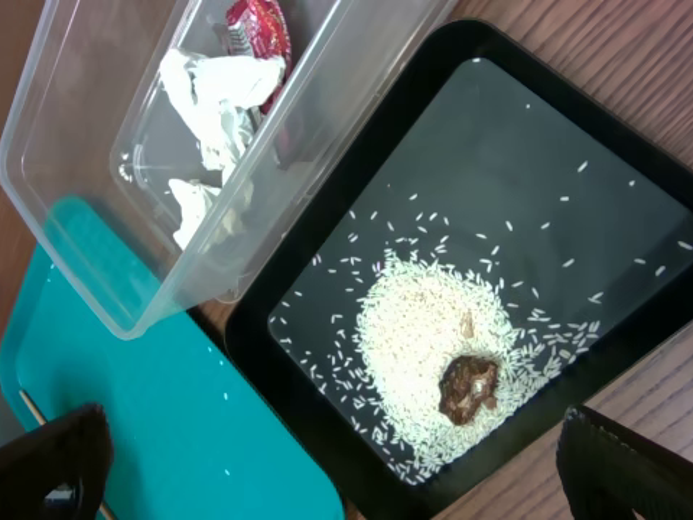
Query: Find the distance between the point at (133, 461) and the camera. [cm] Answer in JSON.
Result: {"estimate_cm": 47.6}
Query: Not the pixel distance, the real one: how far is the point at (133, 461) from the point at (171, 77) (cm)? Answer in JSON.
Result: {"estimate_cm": 38.2}
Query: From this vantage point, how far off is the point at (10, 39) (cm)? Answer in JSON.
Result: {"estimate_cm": 44.6}
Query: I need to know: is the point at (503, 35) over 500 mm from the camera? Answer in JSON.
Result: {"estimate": false}
